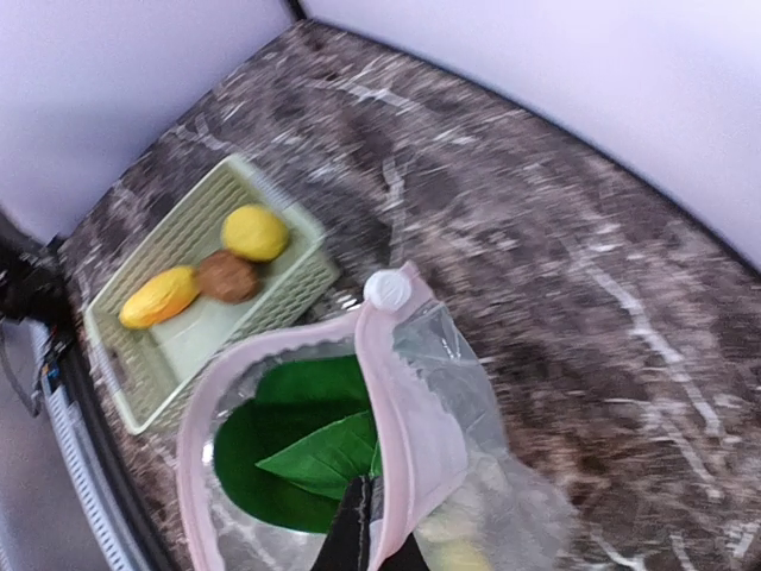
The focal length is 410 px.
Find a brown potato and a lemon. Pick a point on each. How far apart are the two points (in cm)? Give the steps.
Brown potato: pixel (228, 280), depth ≈ 43.6 cm
Lemon: pixel (255, 234), depth ≈ 45.6 cm
Difference across the image ≈ 5.8 cm
Depth difference = 45.6 - 43.6 = 2.0 cm
Distance = √(difference across the image² + depth difference²) = √(5.8² + 2.0²) = 6.1 cm
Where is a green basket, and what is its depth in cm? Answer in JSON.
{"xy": [151, 365], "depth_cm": 47.8}
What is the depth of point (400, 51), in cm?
59.7
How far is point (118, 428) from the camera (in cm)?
46.7
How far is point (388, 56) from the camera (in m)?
0.598
